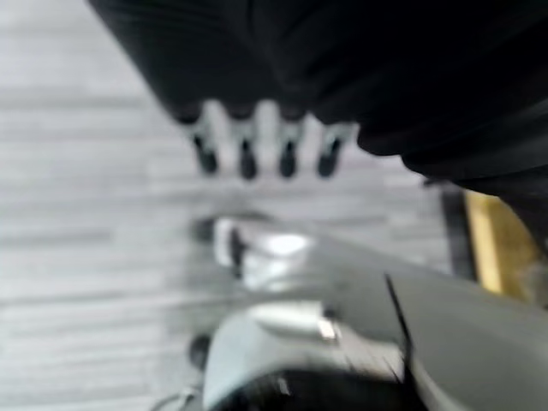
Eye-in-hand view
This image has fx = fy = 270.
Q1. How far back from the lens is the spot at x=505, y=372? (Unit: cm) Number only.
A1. 14.5

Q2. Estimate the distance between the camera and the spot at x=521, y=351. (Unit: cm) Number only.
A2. 14.9

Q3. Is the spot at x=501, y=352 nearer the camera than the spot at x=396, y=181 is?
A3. yes

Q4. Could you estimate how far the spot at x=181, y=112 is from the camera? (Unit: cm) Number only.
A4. 10.7

